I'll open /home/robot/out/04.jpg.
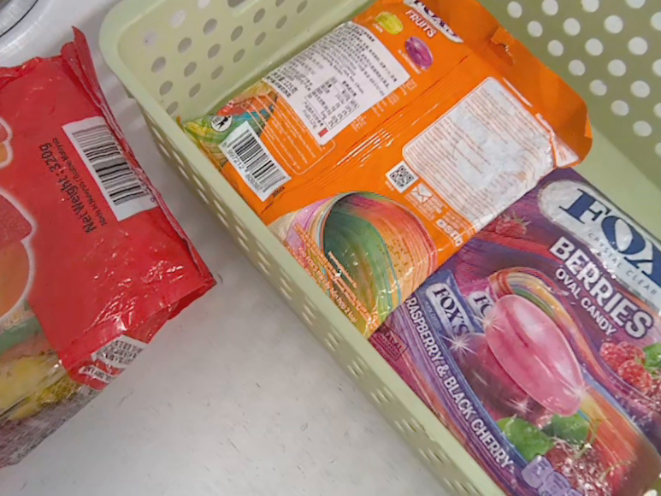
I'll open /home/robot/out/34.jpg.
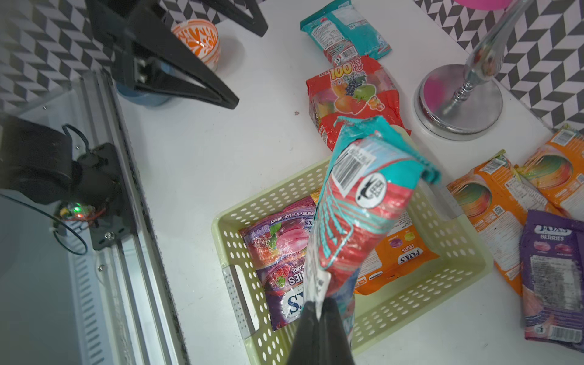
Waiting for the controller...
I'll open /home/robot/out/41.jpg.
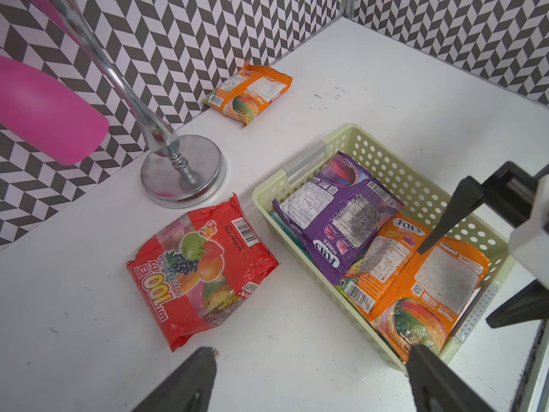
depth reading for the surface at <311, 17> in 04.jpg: 317 millimetres
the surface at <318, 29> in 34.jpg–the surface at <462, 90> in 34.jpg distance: 312 millimetres
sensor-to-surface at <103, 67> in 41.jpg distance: 305 millimetres
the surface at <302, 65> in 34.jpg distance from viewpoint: 447 millimetres
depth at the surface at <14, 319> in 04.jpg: 210 millimetres
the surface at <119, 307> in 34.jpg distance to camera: 324 millimetres
